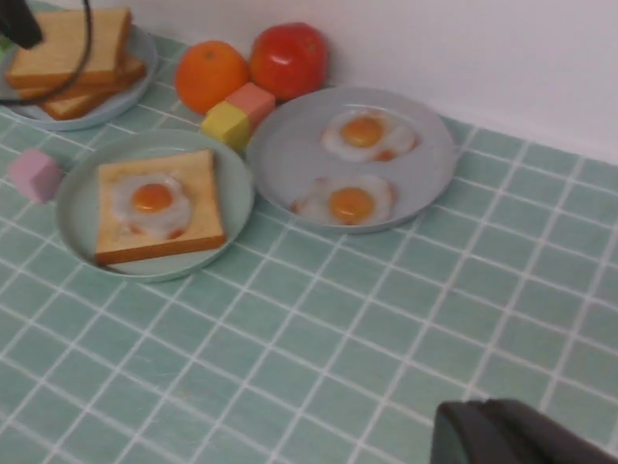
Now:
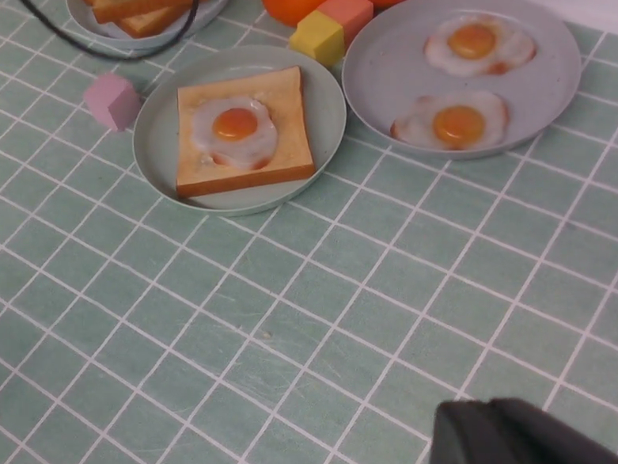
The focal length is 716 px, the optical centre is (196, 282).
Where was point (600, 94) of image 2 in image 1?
[473, 179]
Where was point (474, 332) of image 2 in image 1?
[371, 388]
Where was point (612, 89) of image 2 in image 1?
[483, 175]
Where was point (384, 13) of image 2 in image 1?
[285, 106]
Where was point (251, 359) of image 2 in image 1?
[167, 416]
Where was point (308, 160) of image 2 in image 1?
[218, 231]
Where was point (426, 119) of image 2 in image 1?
[323, 198]
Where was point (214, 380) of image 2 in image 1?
[132, 437]
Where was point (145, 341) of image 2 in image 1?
[64, 401]
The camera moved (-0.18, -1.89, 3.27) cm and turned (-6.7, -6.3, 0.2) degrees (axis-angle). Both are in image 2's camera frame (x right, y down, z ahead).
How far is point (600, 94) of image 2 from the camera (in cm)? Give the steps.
Match in image 1: (473, 179)
Lens distortion: small
Without the rotation = (473, 179) rotated by (6.7, 6.3, -0.2) degrees = (576, 83)
Parallax in x = 576 − 600 = -24 px
Pixels from centre = 576 − 196 = 380 px
Depth = (focal length × move right − pixels from centre × move ahead) / parallax = (716 × (-0.18) − 380 × 3.27) / (-24) = (-128.88 − 1242.6) / (-24) = -1371.48 / (-24) = 57.1 cm
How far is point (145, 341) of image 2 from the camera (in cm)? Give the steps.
Match in image 1: (64, 401)
Lens distortion: small
Without the rotation = (64, 401) rotated by (6.7, 6.3, -0.2) degrees = (146, 315)
Parallax in y = 315 − 341 = -26 px
Pixels from centre = 315 − 282 = 33 px
Depth = (focal length × move down − pixels from centre × move ahead) / parallax = (716 × (-1.89) − 33 × 3.27) / (-26) = (-1353.24 − 107.91) / (-26) = -1461.15 / (-26) = 56.2 cm
